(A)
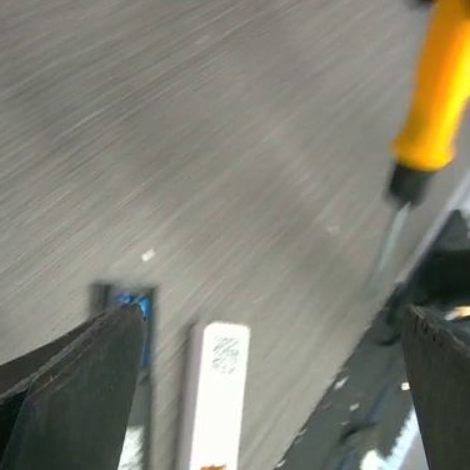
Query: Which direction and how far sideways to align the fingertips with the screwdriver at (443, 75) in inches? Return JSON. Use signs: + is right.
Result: {"right_in": 1.9}
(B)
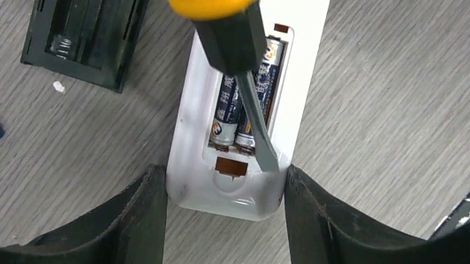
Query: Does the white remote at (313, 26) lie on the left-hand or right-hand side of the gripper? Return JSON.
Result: {"result": "right"}
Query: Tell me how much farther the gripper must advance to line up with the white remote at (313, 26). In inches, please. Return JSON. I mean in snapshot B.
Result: {"result_in": 1.3}
